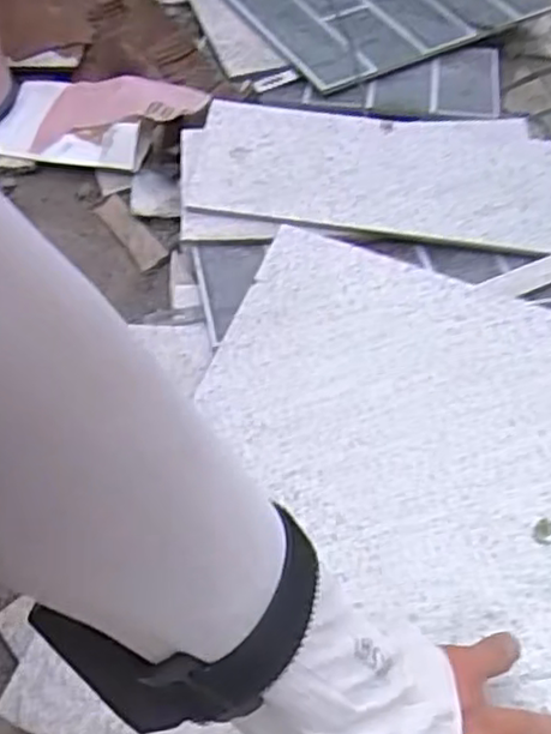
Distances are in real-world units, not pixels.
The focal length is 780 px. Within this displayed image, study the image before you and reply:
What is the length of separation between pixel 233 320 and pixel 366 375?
105 mm

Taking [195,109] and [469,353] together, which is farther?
[195,109]

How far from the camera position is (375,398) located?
52.6 cm

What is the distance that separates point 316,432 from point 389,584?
4.28 inches

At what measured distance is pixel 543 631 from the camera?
0.45m

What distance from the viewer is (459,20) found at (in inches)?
34.61

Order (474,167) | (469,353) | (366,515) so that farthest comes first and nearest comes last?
(474,167) > (469,353) > (366,515)

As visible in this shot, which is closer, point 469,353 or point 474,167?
point 469,353

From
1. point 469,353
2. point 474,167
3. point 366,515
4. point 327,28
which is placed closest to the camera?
point 366,515

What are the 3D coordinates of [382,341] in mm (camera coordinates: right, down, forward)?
(76, -18, 553)

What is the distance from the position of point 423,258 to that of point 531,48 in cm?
41.7

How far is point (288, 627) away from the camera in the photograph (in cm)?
24.2

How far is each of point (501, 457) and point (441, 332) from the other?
0.10 m

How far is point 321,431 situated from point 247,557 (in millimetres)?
298

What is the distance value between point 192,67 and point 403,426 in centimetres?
51.7

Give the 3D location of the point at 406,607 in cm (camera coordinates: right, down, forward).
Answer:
(7.7, 14.1, 45.5)

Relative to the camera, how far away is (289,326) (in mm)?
558

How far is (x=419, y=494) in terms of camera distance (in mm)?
490

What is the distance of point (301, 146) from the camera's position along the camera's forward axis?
2.239ft

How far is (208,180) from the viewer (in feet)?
2.17

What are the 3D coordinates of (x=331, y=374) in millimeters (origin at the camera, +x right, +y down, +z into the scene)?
(39, 5, 535)

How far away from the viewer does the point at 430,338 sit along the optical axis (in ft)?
1.82

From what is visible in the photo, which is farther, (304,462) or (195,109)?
(195,109)
